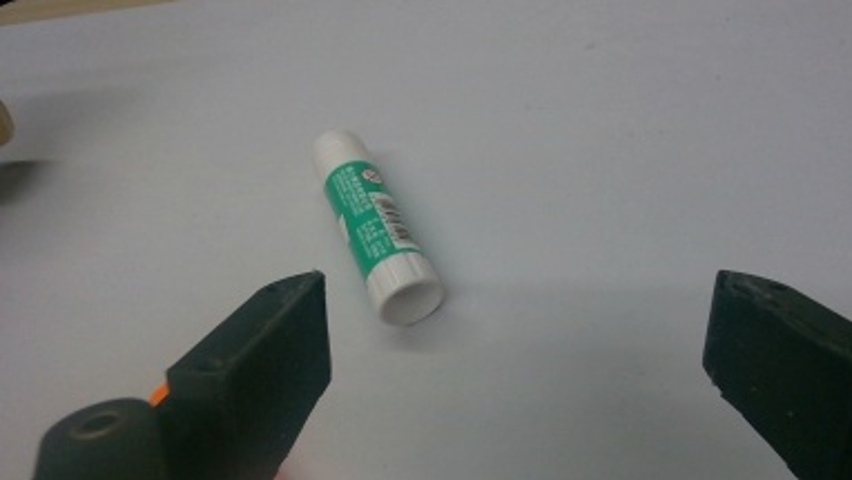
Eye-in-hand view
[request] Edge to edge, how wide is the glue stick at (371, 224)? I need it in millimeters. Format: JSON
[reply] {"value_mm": 23}
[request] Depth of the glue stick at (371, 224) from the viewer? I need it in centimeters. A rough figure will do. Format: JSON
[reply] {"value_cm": 18}
